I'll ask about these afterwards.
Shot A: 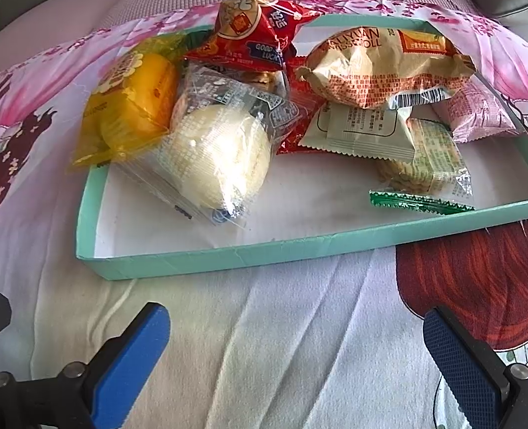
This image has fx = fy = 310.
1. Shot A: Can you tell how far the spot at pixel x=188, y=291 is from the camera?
Depth: 153 millimeters.
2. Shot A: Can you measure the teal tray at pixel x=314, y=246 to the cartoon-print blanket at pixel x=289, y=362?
They're about 57 millimeters apart.
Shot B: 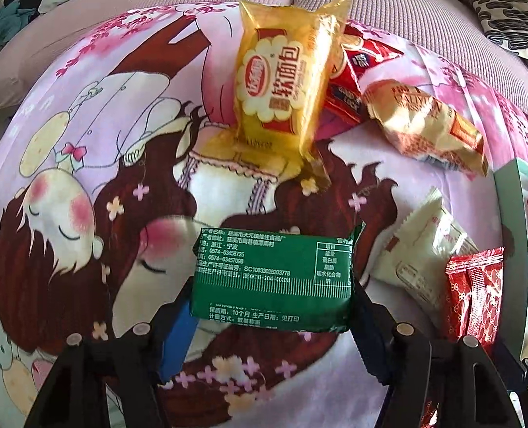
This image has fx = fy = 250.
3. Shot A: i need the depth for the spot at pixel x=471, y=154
About 180 millimeters from the camera.
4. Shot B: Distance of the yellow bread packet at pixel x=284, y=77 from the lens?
Somewhere near 96 millimeters.
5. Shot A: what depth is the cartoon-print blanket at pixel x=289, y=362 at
130 millimeters from the camera.
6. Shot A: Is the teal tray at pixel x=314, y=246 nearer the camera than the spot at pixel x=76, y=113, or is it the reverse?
The teal tray at pixel x=314, y=246 is closest.
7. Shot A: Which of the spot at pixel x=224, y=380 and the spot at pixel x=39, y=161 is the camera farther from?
The farther one is the spot at pixel x=39, y=161.
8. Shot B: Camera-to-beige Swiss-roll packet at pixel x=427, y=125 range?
The camera is 118 millimeters from the beige Swiss-roll packet at pixel x=427, y=125.
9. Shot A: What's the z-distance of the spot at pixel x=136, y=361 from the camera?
Depth: 83 millimeters.
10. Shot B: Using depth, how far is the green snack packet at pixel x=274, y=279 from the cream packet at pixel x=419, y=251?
I get 78 millimeters.
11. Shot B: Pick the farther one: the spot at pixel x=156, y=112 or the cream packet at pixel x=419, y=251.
The spot at pixel x=156, y=112, it's more distant.
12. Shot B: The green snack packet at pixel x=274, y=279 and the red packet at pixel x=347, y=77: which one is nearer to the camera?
The green snack packet is closer to the camera.
